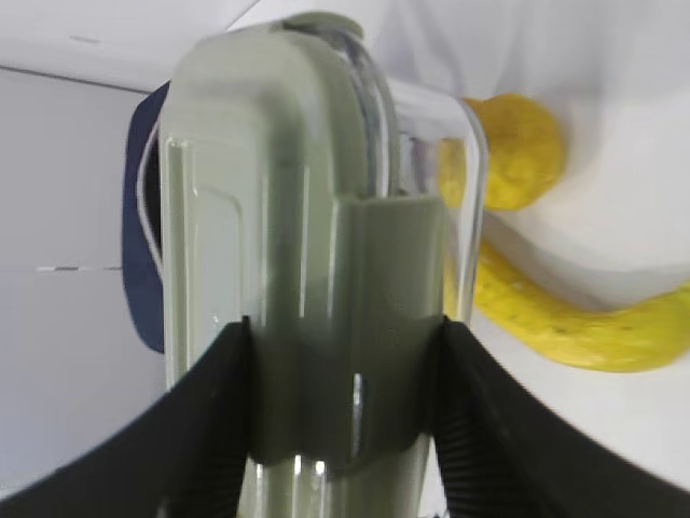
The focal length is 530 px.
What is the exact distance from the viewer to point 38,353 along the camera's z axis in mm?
1024

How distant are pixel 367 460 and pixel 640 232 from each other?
25.6cm

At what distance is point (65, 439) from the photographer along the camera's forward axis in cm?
104.1

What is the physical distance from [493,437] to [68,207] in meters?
1.16

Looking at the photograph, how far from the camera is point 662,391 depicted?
285mm

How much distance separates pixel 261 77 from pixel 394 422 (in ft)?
0.24

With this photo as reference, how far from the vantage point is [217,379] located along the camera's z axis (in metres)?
0.09

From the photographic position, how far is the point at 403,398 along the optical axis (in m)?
0.10

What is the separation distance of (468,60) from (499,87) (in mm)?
41

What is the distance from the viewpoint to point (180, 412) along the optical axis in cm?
7.9

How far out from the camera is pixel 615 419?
30.7cm

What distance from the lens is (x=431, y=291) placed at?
0.10 metres

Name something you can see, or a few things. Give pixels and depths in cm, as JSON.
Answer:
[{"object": "lunch box", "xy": [312, 271], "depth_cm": 9.8}]

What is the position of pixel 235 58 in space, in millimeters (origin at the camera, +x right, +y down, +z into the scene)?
(-25, -40, 118)

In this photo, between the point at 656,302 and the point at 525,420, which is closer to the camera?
the point at 525,420

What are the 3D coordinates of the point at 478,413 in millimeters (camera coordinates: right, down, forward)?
(20, 26, 81)

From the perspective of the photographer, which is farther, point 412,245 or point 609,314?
point 609,314

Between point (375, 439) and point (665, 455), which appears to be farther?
point (665, 455)
